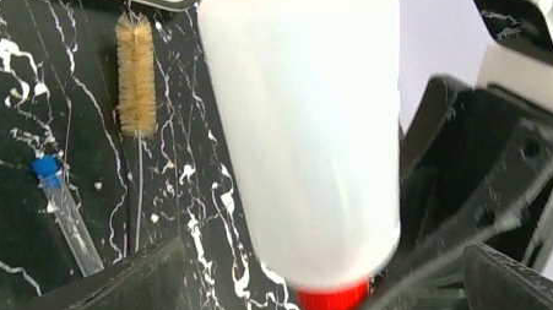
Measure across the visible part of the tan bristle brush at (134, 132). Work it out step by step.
Physical size ≈ 2.2 cm
Edge pixels: (122, 133), (153, 132)
Size in pixels = √((153 − 122)² + (133 − 132)²) = 31 px
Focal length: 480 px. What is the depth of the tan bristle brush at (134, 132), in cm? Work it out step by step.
Distance from the camera = focal length × physical size / size in pixels = 480 × 2.2 / 31 = 34.1 cm
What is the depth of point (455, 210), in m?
0.236
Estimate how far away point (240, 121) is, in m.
0.138
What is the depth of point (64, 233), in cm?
30.6
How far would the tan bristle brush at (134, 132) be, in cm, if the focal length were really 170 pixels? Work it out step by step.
Distance from the camera = focal length × physical size / size in pixels = 170 × 2.2 / 31 = 12.1 cm
